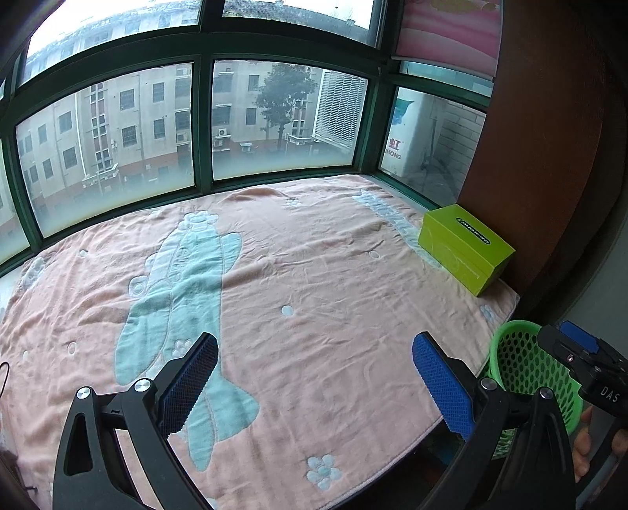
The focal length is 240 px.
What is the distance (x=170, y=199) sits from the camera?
58.0cm

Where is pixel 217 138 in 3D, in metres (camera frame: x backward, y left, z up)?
(-0.577, 0.271, 0.366)

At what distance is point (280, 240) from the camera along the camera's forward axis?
1.631ft

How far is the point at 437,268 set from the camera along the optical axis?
0.486m

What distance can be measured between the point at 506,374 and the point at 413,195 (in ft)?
2.146

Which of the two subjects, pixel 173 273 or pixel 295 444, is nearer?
pixel 295 444

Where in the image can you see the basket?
(526,369)

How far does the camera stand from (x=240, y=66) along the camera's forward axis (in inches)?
18.17

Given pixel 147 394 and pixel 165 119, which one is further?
pixel 165 119

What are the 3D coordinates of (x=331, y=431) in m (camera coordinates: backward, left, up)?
(-0.231, -0.020, -0.189)

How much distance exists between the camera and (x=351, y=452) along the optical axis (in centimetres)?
21.2

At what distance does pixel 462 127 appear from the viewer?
2.106 ft

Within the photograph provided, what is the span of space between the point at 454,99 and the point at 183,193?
0.872 m

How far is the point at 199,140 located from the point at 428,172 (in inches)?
35.50

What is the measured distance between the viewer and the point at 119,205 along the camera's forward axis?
0.514 metres

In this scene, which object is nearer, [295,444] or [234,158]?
[295,444]

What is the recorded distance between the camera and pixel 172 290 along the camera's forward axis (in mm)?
354

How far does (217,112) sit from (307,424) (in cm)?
71.7

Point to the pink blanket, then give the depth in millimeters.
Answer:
(314, 275), 430 millimeters
